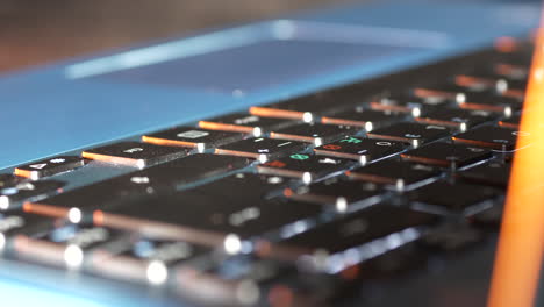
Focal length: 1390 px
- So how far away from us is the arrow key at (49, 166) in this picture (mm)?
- 283 mm
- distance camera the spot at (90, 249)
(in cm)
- 22.8 cm
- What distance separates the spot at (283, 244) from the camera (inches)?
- 9.1 in
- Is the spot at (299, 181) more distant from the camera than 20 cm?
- yes
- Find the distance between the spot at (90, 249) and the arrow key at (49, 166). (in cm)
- 5.9 cm
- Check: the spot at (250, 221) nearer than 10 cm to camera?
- no
